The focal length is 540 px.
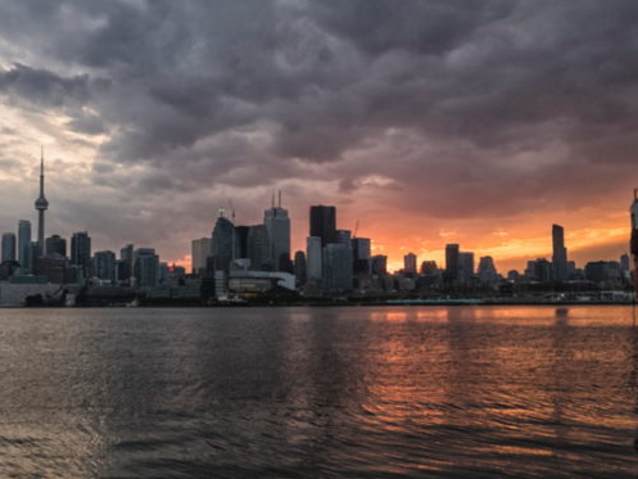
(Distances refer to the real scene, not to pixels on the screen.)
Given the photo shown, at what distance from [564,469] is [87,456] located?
17316 millimetres

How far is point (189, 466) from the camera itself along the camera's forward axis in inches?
757

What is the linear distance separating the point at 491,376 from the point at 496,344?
34.7 meters

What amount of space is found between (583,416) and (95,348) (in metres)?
62.9

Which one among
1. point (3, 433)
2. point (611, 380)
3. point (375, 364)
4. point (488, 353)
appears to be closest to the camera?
point (3, 433)

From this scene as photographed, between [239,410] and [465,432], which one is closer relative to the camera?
[465,432]

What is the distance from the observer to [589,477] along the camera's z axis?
59.8 feet

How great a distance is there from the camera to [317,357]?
60.1m

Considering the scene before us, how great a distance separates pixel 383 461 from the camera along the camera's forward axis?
20.0 metres

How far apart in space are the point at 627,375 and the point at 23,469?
43298mm

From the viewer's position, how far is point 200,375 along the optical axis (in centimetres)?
4502

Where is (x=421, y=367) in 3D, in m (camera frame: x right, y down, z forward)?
(9.19, 11.83, 50.93)

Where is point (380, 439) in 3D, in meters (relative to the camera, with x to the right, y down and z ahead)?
(2.53, 8.52, 23.32)

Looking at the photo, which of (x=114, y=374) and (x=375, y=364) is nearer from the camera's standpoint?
(x=114, y=374)

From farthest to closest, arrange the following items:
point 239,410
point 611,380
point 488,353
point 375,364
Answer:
1. point 488,353
2. point 375,364
3. point 611,380
4. point 239,410

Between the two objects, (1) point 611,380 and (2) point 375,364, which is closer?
(1) point 611,380

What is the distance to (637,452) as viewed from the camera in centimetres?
2160

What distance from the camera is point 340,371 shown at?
48.0m

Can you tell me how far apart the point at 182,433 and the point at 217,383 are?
53.0ft

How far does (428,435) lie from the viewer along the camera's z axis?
2400 cm

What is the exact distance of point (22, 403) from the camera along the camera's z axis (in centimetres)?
3192

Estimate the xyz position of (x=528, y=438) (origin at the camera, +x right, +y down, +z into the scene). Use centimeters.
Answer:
(857, 831, 2360)

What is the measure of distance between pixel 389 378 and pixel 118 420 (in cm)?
2314
